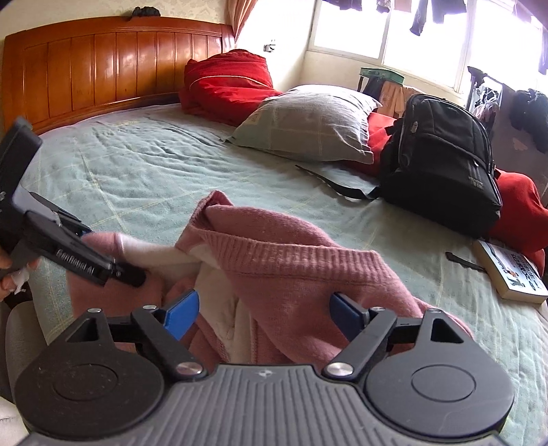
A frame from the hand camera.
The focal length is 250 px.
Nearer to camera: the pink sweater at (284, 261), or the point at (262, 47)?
the pink sweater at (284, 261)
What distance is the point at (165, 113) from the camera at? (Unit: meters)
1.068 meters
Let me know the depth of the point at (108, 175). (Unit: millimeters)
498 millimeters
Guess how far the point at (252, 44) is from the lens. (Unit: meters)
1.662 meters
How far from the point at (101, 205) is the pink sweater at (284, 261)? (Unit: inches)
16.2 inches
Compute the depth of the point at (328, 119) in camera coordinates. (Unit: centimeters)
68.9 centimeters
